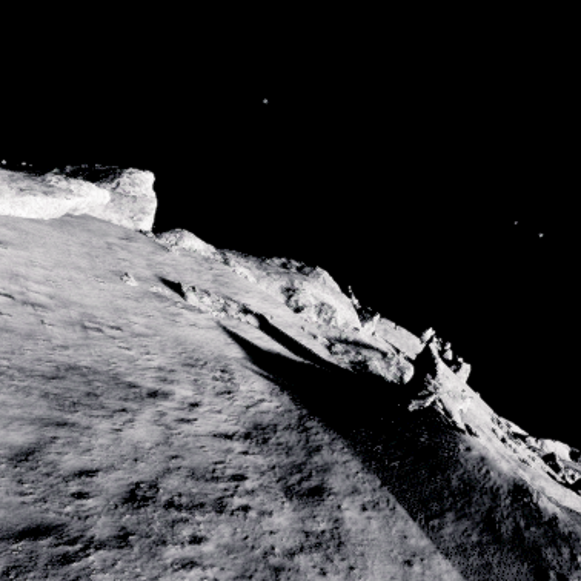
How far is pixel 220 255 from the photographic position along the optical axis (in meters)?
44.4

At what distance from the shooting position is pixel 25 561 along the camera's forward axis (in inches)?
281

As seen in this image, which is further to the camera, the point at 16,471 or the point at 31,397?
the point at 31,397

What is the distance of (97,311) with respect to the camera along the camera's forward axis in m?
20.9

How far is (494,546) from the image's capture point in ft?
46.2

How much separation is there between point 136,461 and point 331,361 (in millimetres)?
22861

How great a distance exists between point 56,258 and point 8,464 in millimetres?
16463

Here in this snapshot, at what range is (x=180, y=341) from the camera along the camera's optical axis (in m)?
22.6

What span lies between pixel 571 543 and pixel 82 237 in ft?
90.9

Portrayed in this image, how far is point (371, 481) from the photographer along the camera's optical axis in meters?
16.1

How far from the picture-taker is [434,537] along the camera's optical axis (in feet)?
45.8

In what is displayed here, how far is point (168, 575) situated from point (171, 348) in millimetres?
13746

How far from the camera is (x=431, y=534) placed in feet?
46.2

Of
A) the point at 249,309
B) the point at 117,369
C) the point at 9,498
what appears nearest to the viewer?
the point at 9,498

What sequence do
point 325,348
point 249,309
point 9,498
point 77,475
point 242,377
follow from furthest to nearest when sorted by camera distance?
point 325,348, point 249,309, point 242,377, point 77,475, point 9,498

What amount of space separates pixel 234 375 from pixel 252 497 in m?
9.90

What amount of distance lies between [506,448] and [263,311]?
27163 millimetres

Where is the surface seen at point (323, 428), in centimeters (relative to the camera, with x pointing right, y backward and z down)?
(138, -1962, 537)

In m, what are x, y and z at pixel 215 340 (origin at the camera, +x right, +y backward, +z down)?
(-3.67, -25.42, 2.48)

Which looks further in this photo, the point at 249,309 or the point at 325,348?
the point at 325,348

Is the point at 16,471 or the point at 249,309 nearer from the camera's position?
the point at 16,471

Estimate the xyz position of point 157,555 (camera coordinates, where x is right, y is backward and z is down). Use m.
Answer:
(-2.14, -8.52, 4.33)

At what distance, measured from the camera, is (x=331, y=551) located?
37.3 ft
